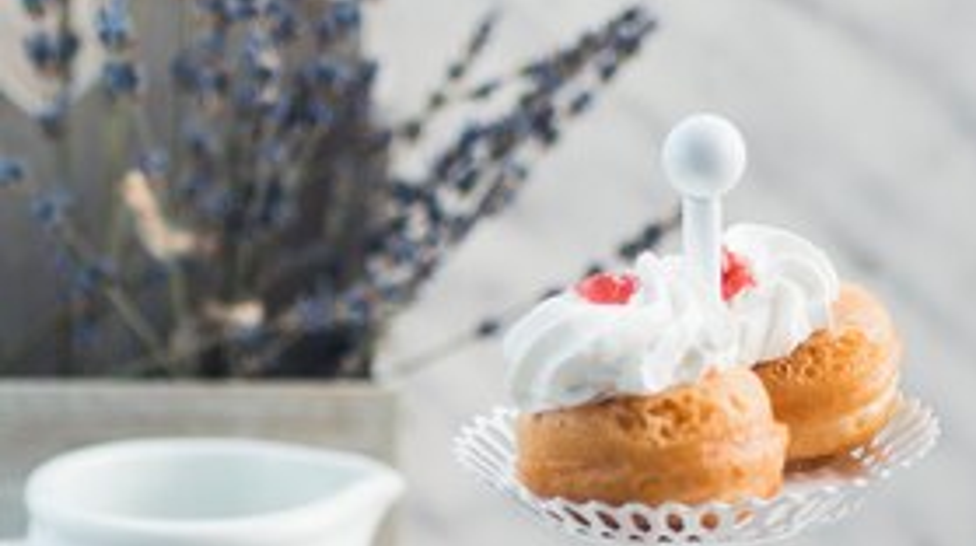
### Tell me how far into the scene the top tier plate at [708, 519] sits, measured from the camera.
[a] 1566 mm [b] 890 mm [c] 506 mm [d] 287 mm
[b] 890 mm

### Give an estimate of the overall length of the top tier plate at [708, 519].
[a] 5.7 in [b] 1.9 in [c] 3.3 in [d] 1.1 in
[c] 3.3 in

